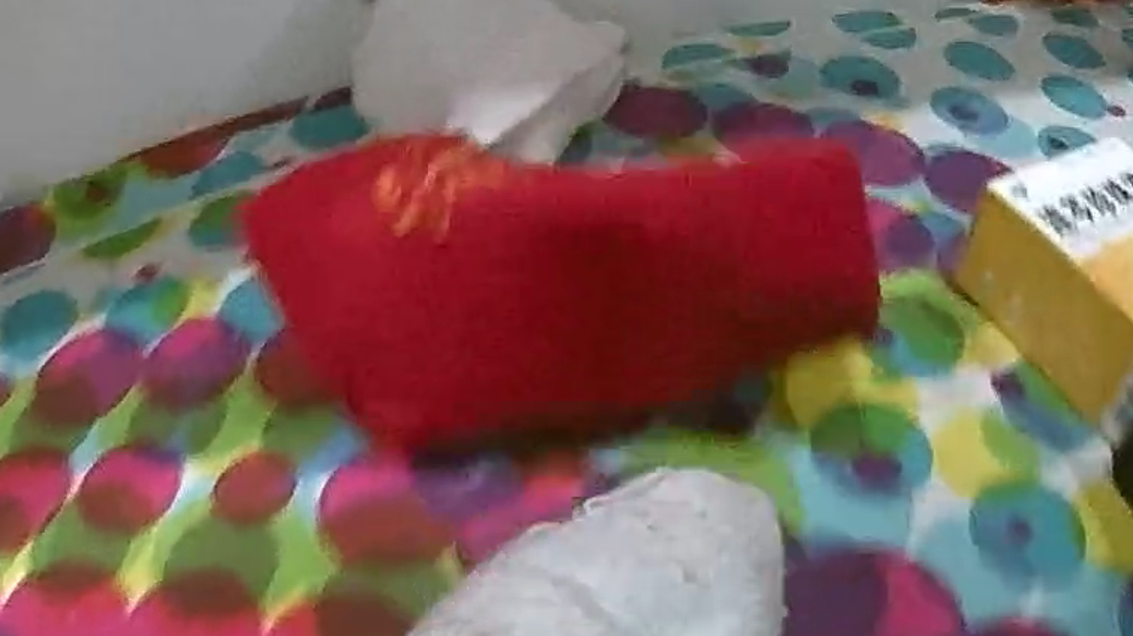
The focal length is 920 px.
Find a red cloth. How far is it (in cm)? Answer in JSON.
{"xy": [467, 294], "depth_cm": 15.0}
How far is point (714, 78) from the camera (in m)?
0.253
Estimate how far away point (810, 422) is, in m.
0.177
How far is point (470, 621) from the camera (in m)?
0.104
